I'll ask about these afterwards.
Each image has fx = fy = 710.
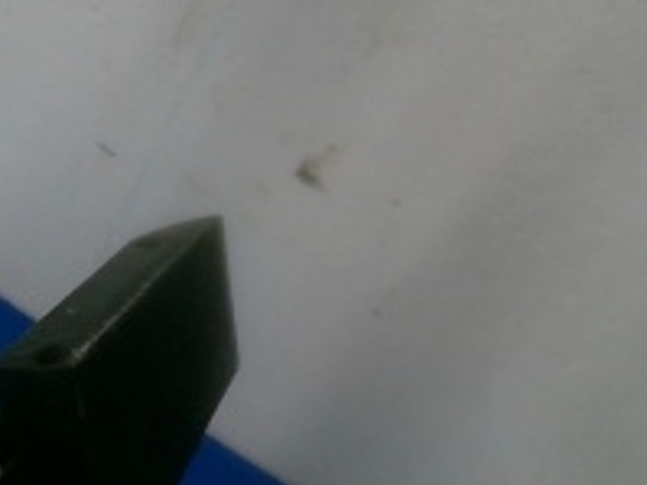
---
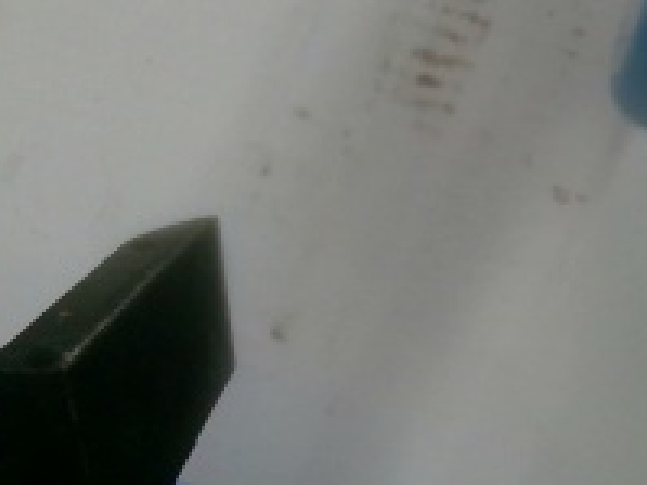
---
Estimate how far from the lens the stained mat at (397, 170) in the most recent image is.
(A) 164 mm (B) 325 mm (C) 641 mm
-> B
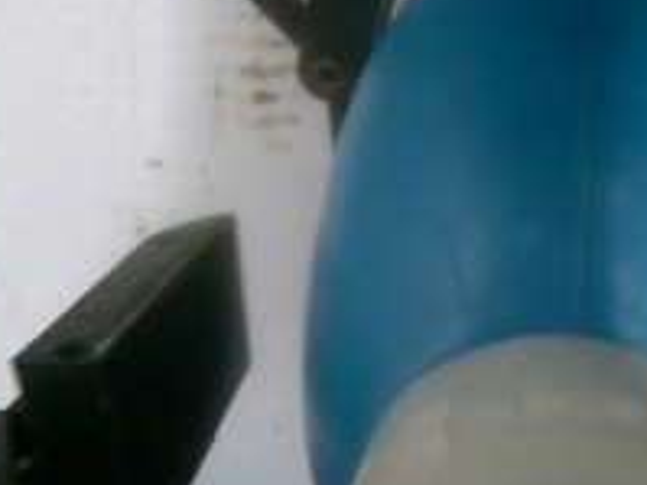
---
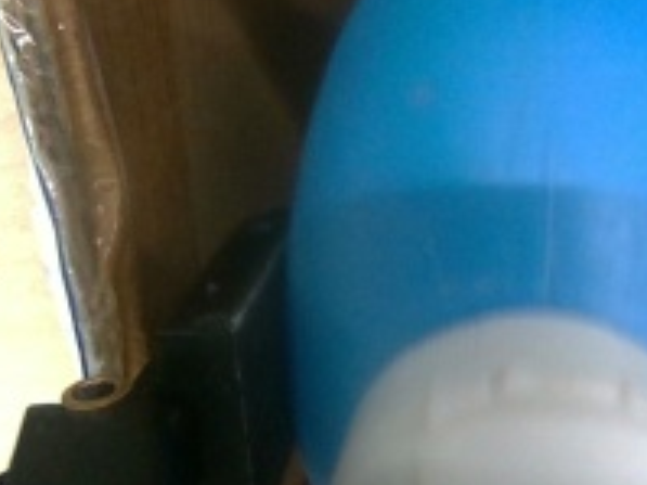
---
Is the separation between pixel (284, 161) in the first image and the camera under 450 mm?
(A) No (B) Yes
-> B
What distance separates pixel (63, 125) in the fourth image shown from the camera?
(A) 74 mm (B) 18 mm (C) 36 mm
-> A
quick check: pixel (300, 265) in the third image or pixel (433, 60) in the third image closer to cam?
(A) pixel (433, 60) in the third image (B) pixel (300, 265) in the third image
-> A
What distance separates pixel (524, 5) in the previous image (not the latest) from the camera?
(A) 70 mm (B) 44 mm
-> A
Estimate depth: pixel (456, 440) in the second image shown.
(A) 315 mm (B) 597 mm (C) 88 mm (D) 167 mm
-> A
